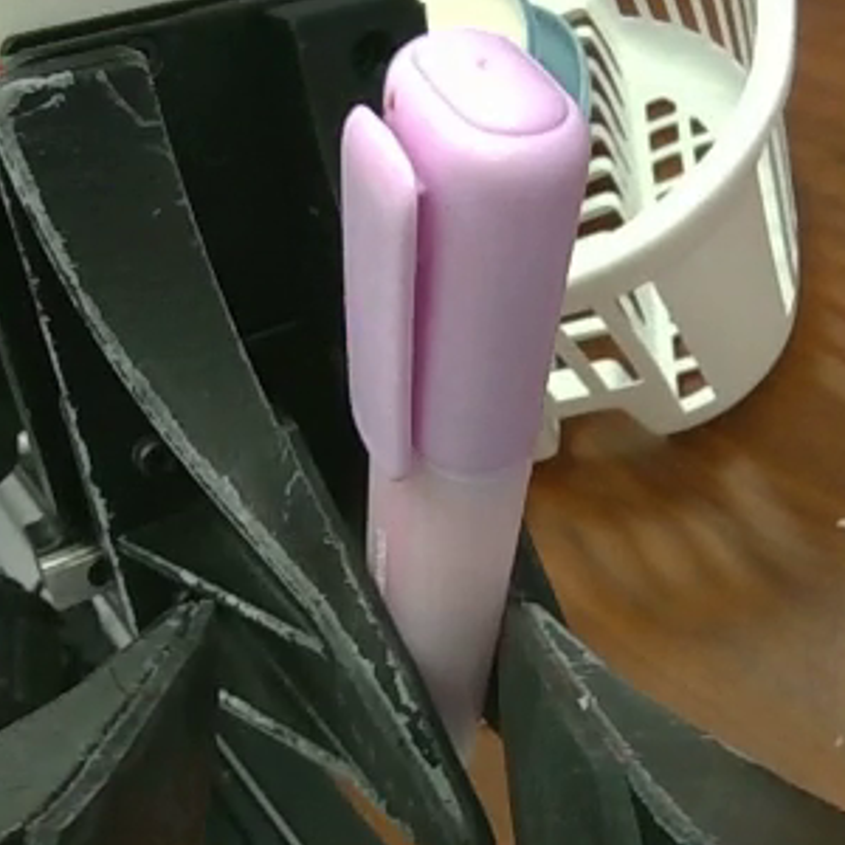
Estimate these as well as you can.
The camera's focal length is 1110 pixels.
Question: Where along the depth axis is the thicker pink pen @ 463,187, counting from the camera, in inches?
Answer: 4 inches.

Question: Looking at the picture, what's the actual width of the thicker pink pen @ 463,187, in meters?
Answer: 0.02 meters.

